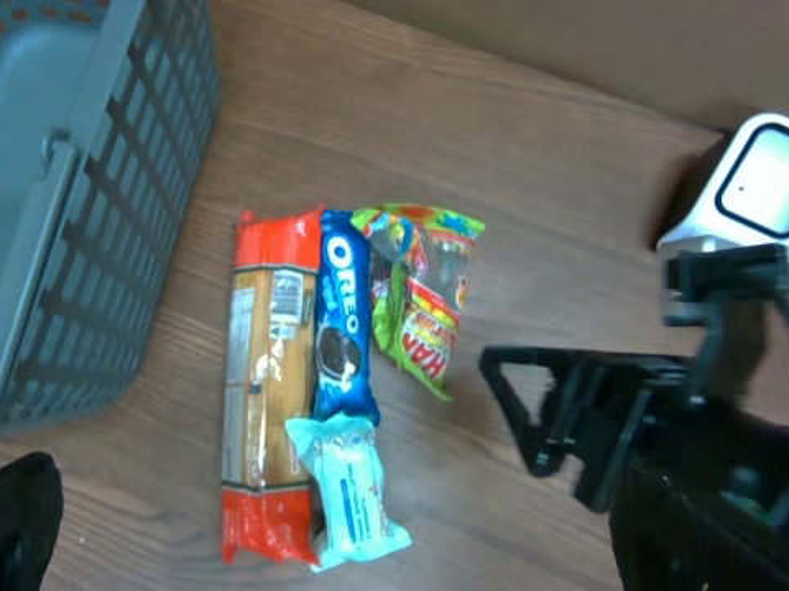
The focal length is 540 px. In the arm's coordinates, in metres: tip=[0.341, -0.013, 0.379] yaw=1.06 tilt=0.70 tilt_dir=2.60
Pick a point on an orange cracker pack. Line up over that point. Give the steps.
Orange cracker pack: at (267, 503)
Spot straight below the gripper: (314, 440)
Offset right in the picture ~ -0.035 m
Offset up in the picture ~ -0.047 m
Picture right, in the arm's axes = (cos(yaw), sin(yaw)) = (cos(1.06), sin(1.06)) = (0.489, 0.872)
Picture up, in the arm's axes = (-sin(yaw), cos(yaw)) = (-0.872, 0.489)
Move = offset right * picture right + offset up * picture up = -0.035 * (0.489, 0.872) + (-0.047) * (-0.872, 0.489) = (0.024, -0.054) m
Target = tip + move = (0.341, -0.013) + (0.024, -0.054) = (0.365, -0.067) m
Distance to move = sqrt(0.024**2 + (-0.054)**2) = 0.059 m
Lined up to begin with (within 0.02 m)? 0.059 >= 0.02, so no
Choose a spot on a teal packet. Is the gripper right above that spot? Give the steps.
Teal packet: at (362, 536)
Spot straight below the gripper: (314, 440)
Offset right in the picture ~ 0.039 m
Offset up in the picture ~ -0.072 m
Picture right, in the arm's axes = (cos(yaw), sin(yaw)) = (cos(1.06), sin(1.06)) = (0.489, 0.872)
Picture up, in the arm's axes = (-sin(yaw), cos(yaw)) = (-0.872, 0.489)
Move = offset right * picture right + offset up * picture up = 0.039 * (0.489, 0.872) + (-0.072) * (-0.872, 0.489) = (0.082, -0.001) m
Target = tip + move = (0.341, -0.013) + (0.082, -0.001) = (0.423, -0.014) m
Distance to move = sqrt(0.082**2 + (-0.001)**2) = 0.082 m
Lined up (within 0.02 m)? 0.082 >= 0.02, so no
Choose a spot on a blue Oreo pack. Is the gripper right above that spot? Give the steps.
Blue Oreo pack: at (344, 281)
Spot straight below the gripper: (314, 440)
Offset right in the picture ~ 0.024 m
Offset up in the picture ~ 0.134 m
Picture right, in the arm's axes = (cos(yaw), sin(yaw)) = (cos(1.06), sin(1.06)) = (0.489, 0.872)
Picture up, in the arm's axes = (-sin(yaw), cos(yaw)) = (-0.872, 0.489)
Move = offset right * picture right + offset up * picture up = 0.024 * (0.489, 0.872) + 0.134 * (-0.872, 0.489) = (-0.105, 0.086) m
Target = tip + move = (0.341, -0.013) + (-0.105, 0.086) = (0.236, 0.073) m
Distance to move = sqrt((-0.105)**2 + 0.086**2) = 0.136 m
Lined up (within 0.02 m)? 0.136 >= 0.02, so no
